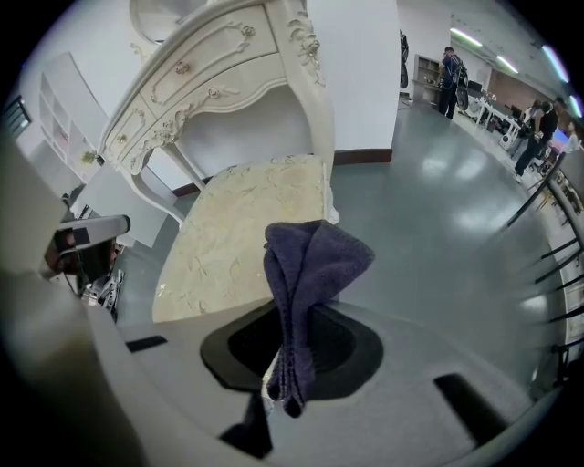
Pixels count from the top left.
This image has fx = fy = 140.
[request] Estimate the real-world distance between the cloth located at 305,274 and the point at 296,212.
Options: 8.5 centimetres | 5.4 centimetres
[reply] 8.5 centimetres
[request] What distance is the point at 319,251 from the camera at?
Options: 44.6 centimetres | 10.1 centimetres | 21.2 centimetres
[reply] 10.1 centimetres
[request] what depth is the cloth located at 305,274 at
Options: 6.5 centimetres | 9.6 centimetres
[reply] 9.6 centimetres
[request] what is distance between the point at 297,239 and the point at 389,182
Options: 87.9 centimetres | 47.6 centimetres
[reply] 87.9 centimetres
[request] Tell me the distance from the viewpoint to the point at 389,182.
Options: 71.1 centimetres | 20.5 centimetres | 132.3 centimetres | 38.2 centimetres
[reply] 71.1 centimetres
